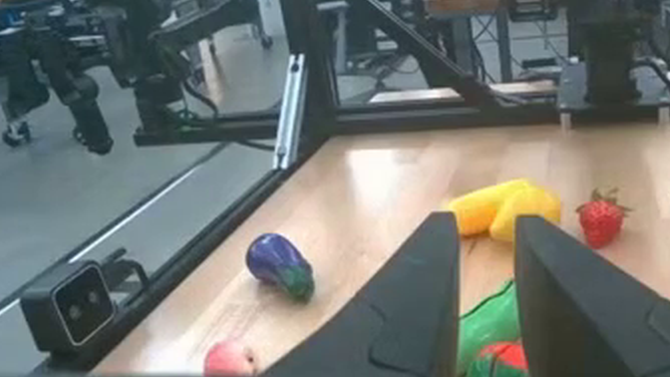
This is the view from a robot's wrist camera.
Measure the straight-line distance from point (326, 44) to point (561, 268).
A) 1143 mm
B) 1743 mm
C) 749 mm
C
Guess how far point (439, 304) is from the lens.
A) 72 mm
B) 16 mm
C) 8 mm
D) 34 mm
A
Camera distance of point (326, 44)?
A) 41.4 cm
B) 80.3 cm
B
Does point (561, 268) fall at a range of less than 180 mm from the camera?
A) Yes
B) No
A
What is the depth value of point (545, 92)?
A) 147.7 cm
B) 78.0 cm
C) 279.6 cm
B
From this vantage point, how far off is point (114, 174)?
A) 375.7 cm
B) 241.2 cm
A
